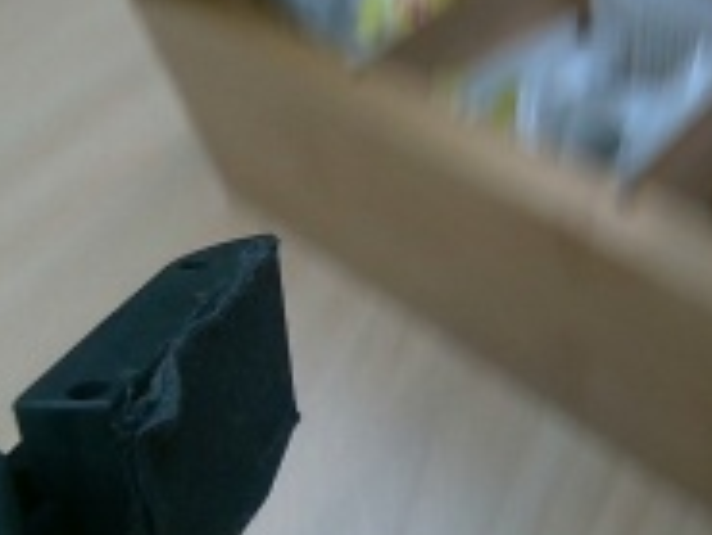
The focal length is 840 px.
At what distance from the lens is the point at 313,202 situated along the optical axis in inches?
9.15

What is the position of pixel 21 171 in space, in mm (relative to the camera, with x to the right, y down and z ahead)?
(-111, -32, 316)

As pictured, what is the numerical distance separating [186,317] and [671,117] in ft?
0.400

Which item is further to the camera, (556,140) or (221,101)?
(221,101)

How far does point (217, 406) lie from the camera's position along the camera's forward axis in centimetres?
8.2

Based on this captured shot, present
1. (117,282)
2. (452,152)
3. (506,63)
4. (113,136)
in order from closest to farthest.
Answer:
(452,152), (506,63), (117,282), (113,136)

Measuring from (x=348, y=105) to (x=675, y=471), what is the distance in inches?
4.13

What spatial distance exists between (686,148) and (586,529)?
0.282 ft

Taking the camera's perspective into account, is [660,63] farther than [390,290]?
No

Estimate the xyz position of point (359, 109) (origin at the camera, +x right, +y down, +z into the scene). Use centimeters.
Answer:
(0.2, -3.2, 17.7)

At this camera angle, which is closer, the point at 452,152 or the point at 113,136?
the point at 452,152

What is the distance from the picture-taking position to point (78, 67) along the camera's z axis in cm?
35.6

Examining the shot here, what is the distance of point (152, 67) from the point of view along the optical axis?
1.126ft

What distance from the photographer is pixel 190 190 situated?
11.33 inches

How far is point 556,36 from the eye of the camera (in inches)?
8.35

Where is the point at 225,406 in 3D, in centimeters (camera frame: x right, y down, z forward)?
(-1.2, 1.3, 8.4)

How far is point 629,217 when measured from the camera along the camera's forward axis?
0.136 meters

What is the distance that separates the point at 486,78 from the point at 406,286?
0.185ft

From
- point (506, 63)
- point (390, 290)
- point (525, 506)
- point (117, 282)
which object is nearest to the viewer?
point (525, 506)

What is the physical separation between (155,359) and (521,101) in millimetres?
124

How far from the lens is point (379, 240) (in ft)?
0.700

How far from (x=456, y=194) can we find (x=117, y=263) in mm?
138

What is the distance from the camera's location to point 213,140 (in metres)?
0.261
